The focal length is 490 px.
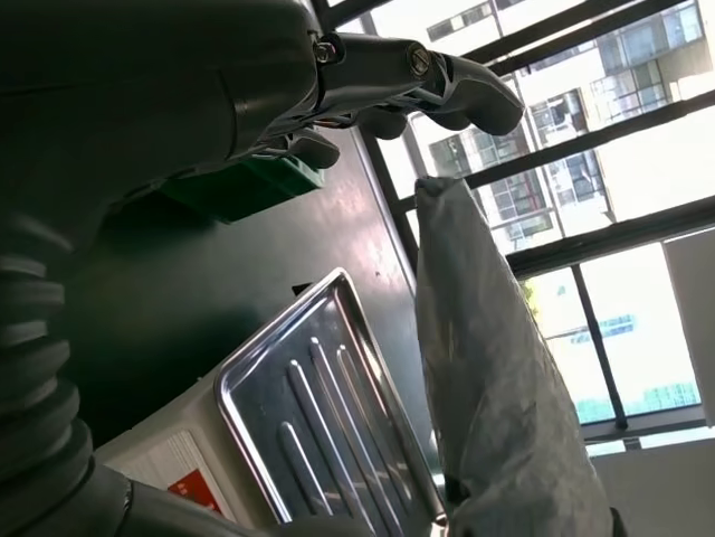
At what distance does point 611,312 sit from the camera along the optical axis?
9.638ft

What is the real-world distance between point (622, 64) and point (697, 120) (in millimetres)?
515

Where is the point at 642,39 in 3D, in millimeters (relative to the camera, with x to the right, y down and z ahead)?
(1557, -1246, 2520)

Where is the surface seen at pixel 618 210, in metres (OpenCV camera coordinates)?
(1.565, -0.345, 2.789)

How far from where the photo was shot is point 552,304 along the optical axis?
10.050 feet

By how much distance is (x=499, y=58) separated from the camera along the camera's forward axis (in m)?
2.758

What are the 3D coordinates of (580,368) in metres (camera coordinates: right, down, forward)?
(1.476, 0.662, 3.091)

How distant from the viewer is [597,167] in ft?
9.082

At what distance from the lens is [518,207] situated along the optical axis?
297.9cm

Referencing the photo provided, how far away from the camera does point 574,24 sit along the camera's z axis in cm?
258.8

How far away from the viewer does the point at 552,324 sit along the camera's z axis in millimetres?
3091

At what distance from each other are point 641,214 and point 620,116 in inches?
22.87

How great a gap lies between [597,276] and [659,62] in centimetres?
125.5

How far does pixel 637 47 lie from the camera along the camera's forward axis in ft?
8.333

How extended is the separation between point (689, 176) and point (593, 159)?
531 mm

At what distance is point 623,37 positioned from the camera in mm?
2549

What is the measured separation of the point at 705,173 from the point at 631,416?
1587mm

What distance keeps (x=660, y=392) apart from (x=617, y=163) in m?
1.483
